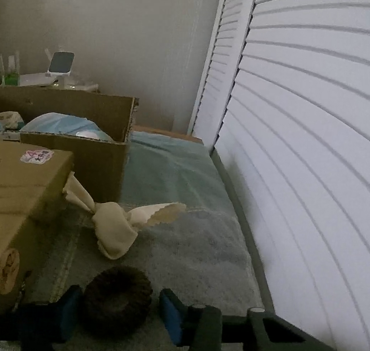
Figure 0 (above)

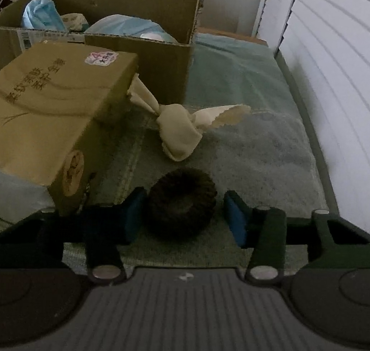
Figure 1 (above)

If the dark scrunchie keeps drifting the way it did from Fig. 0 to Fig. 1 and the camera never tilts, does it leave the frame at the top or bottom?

Top.

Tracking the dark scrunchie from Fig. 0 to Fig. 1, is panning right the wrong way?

No.

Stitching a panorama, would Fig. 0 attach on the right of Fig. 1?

Yes.

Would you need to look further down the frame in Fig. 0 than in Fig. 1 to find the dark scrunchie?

Yes.

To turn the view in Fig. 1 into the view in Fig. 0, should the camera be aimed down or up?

Up.

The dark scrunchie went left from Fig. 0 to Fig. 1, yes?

No.

